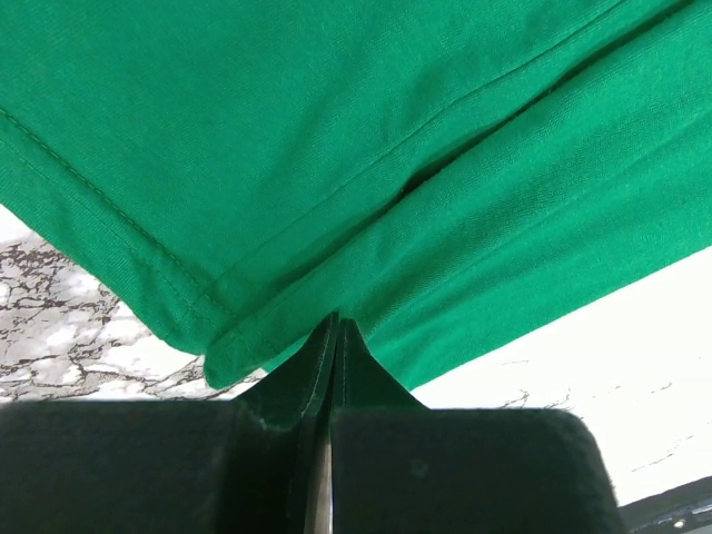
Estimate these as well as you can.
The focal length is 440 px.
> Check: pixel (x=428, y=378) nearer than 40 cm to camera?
yes
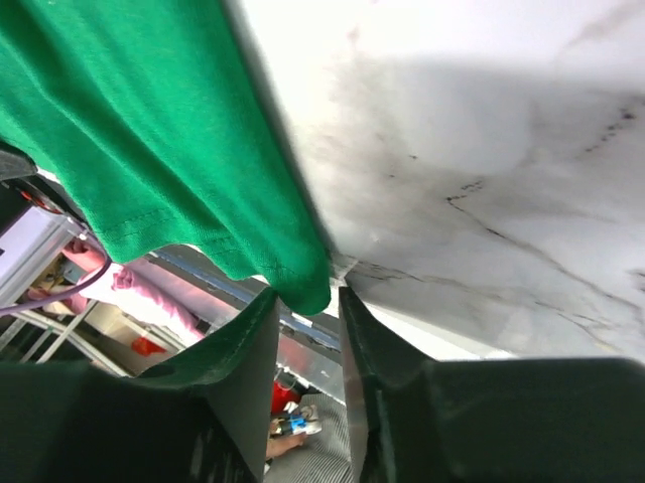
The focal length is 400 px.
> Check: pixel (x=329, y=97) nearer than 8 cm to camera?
yes
